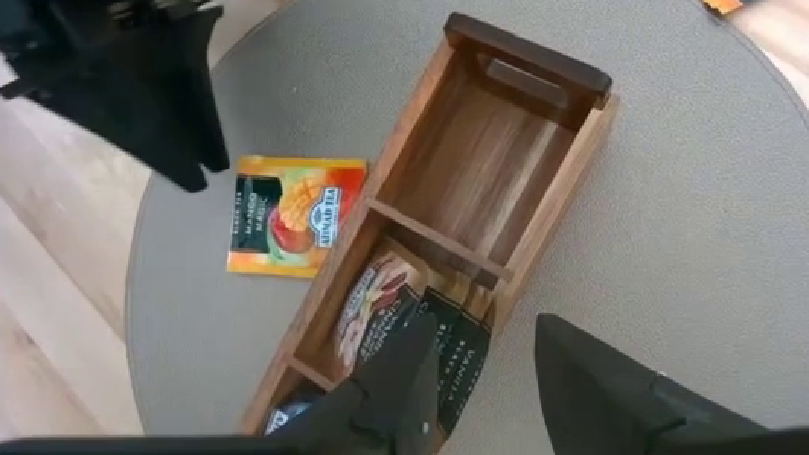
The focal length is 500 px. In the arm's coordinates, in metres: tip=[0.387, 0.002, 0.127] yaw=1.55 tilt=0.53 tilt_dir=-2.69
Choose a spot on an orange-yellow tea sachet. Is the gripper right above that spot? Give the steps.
Orange-yellow tea sachet: at (297, 194)
Spot straight below the gripper: (538, 318)
Offset right in the picture: about -0.127 m
Offset up in the picture: about 0.067 m
Picture right, in the arm's axes = (cos(yaw), sin(yaw)) = (cos(1.55), sin(1.55)) = (0.021, 1.000)
Picture up, in the arm's axes = (-sin(yaw), cos(yaw)) = (-1.000, 0.021)
Move = offset right * picture right + offset up * picture up = -0.127 * (0.021, 1.000) + 0.067 * (-1.000, 0.021) = (-0.070, -0.126) m
Target = tip + move = (0.387, 0.002) + (-0.070, -0.126) = (0.317, -0.124) m
Length of the move = sqrt((-0.070)^2 + (-0.126)^2) = 0.144 m
Lined up (within 0.02 m)? 0.144 >= 0.02, so no
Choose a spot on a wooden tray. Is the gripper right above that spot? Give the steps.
Wooden tray: at (503, 125)
Spot straight below the gripper: (538, 318)
Offset right in the picture: about -0.014 m
Offset up in the picture: about 0.094 m
Picture right, in the arm's axes = (cos(yaw), sin(yaw)) = (cos(1.55), sin(1.55)) = (0.021, 1.000)
Picture up, in the arm's axes = (-sin(yaw), cos(yaw)) = (-1.000, 0.021)
Move = offset right * picture right + offset up * picture up = -0.014 * (0.021, 1.000) + 0.094 * (-1.000, 0.021) = (-0.094, -0.012) m
Target = tip + move = (0.387, 0.002) + (-0.094, -0.012) = (0.293, -0.010) m
Length of the move = sqrt((-0.094)^2 + (-0.012)^2) = 0.095 m
Lined up (within 0.02 m)? 0.095 >= 0.02, so no
